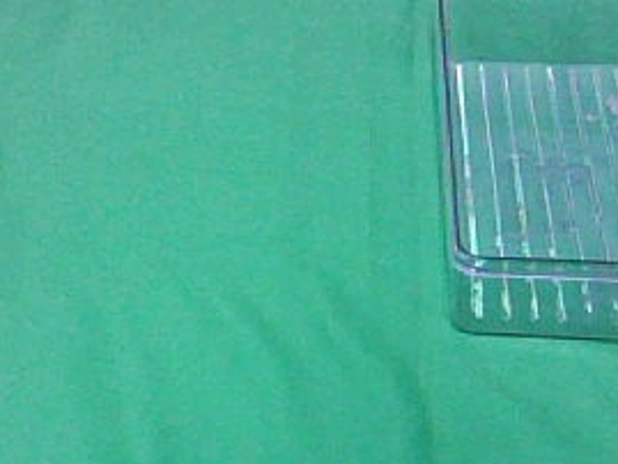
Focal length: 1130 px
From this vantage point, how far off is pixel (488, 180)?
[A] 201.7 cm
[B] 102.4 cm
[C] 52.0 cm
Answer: C
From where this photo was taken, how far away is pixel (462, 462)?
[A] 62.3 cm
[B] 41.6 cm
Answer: B
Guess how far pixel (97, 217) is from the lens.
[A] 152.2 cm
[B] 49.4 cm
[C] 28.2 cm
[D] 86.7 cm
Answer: B
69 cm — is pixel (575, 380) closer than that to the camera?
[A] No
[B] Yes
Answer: B
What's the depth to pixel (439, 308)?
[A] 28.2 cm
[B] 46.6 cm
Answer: B
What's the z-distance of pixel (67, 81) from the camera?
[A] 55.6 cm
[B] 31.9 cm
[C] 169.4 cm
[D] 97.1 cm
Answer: A
